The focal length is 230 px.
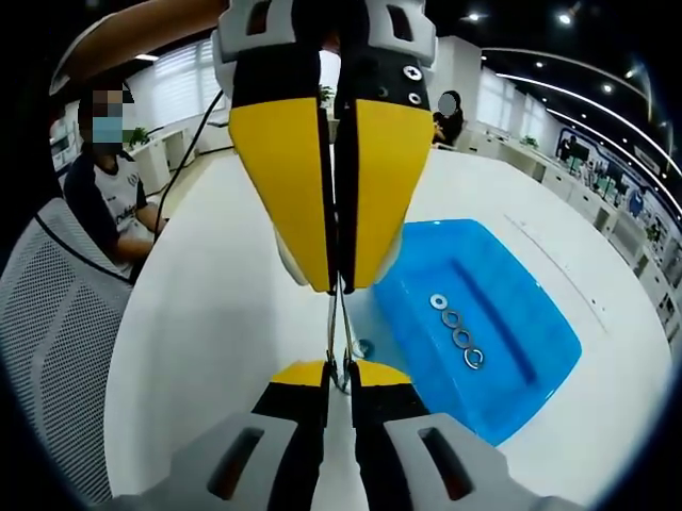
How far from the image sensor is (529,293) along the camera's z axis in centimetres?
13.5

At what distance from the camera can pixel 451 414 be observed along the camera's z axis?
86 millimetres

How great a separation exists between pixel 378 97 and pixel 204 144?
464.4 centimetres

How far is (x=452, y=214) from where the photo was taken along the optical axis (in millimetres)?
310

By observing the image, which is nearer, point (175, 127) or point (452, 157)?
point (452, 157)

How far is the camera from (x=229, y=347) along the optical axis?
0.472 ft

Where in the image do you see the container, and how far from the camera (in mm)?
(512, 352), 138 mm

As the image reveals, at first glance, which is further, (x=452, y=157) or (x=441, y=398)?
(x=452, y=157)

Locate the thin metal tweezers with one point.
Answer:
[336,320]

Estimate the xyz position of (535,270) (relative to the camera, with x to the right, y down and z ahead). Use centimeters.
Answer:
(25.9, 1.4, 22.0)

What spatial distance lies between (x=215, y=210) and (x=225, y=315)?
203mm

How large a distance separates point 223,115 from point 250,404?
175.32 inches

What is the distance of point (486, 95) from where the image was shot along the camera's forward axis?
115.25 inches

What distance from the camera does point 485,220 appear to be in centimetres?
30.7

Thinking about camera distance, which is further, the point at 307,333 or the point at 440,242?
the point at 440,242

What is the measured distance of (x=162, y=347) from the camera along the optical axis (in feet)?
0.431

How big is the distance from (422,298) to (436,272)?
4.1cm

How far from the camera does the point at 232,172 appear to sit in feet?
1.389

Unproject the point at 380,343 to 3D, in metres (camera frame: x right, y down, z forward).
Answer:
(0.028, 0.060, 0.155)
